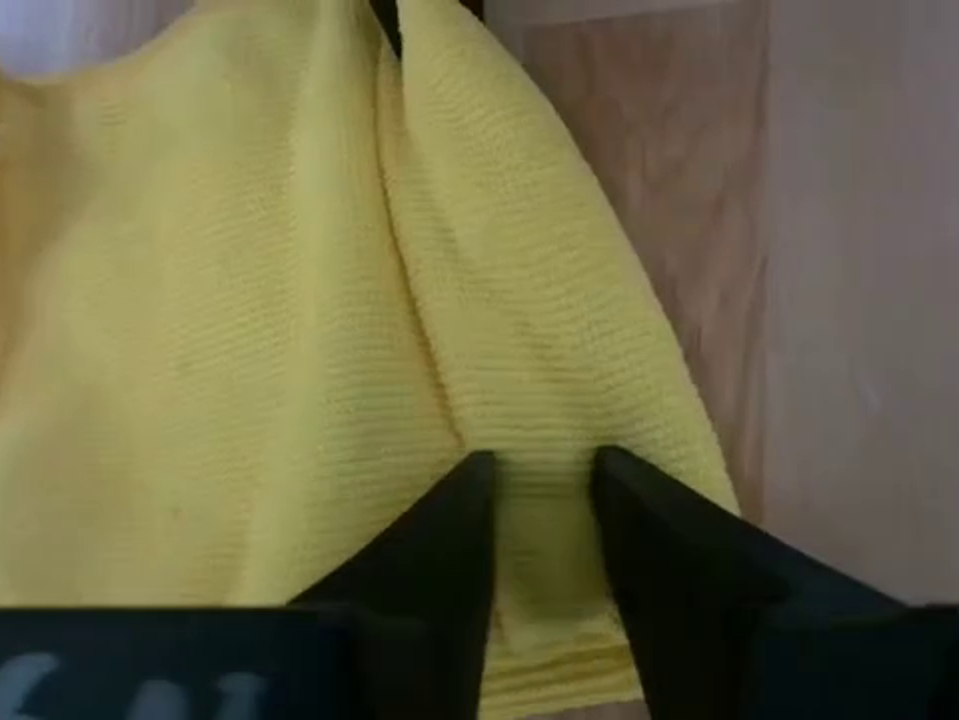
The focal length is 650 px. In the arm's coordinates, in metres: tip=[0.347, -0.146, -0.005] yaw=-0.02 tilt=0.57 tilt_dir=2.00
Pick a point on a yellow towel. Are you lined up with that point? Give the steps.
Yellow towel: pixel (288, 283)
Going straight down, the gripper lands at: (549, 479)
Gap right in the picture: about -0.057 m
Gap up in the picture: about 0.042 m
Picture right, in the arm's axes = (cos(yaw), sin(yaw)) = (cos(-0.02), sin(-0.02)) = (1.000, -0.020)
Picture up, in the arm's axes = (-sin(yaw), cos(yaw)) = (0.020, 1.000)
Move = gap right * picture right + gap up * picture up = -0.057 * (1.000, -0.020) + 0.042 * (0.020, 1.000) = (-0.056, 0.043) m
Target = tip + move = (0.347, -0.146) + (-0.056, 0.043) = (0.291, -0.103) m
Length of the move = sqrt((-0.056)^2 + 0.043^2) = 0.071 m
Lined up (within 0.02 m)? 0.071 >= 0.02, so no
